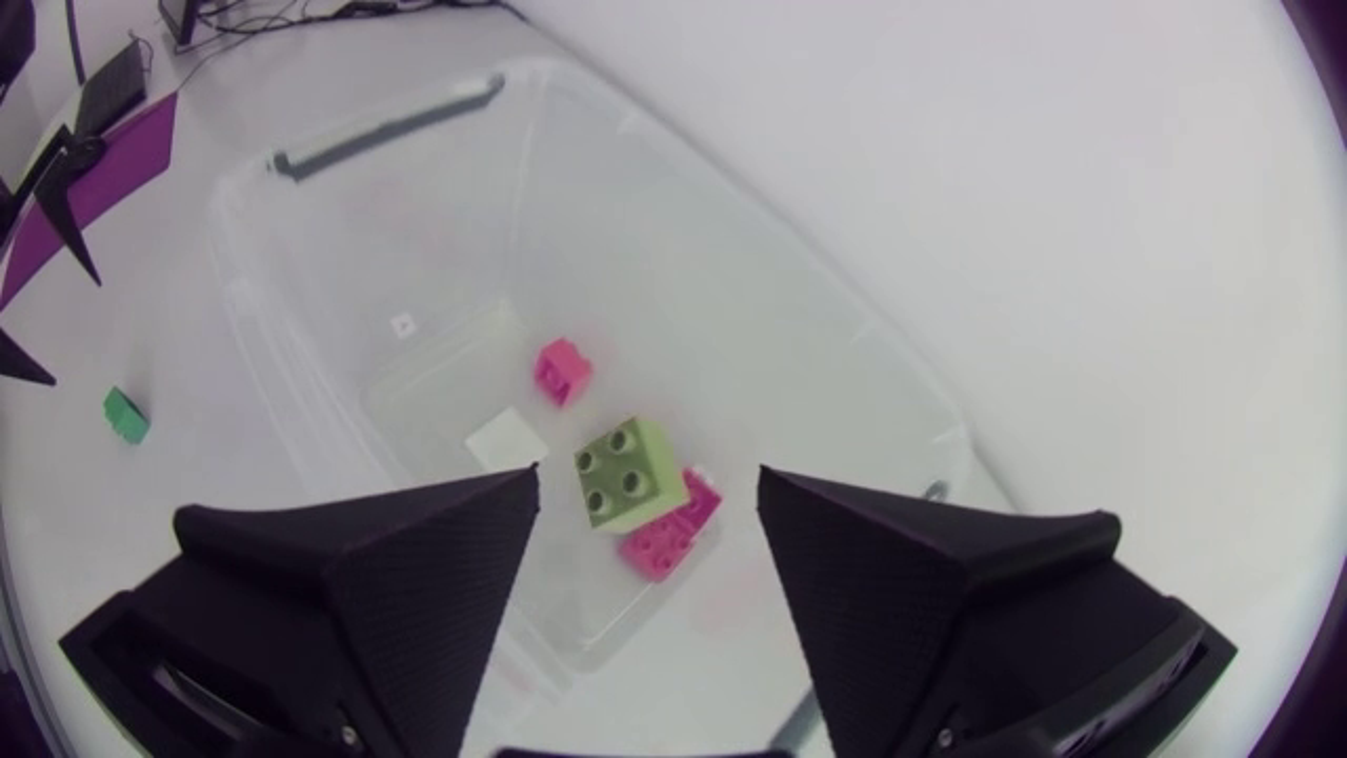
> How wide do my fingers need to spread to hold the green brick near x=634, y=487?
55 millimetres
